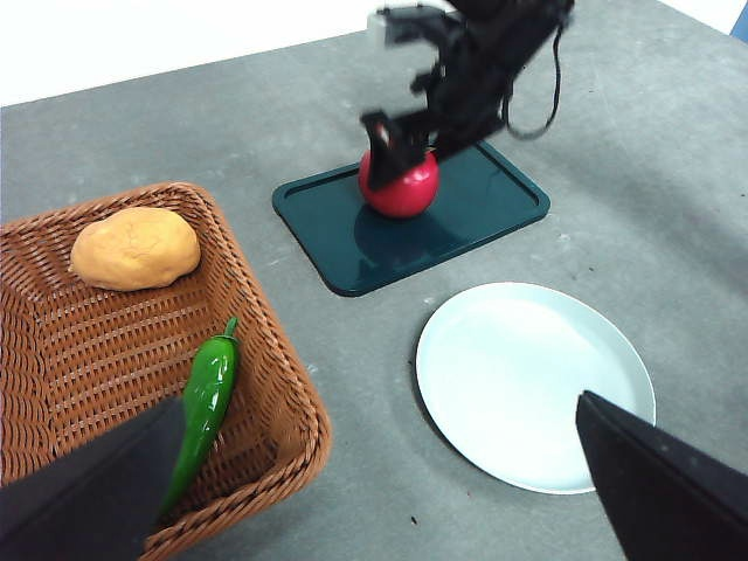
side offset the green chili pepper located at (207, 403) (centimeters; count right as positive): -11.9
gripper advance to level with the green chili pepper located at (207, 403) (centimeters): 20.3
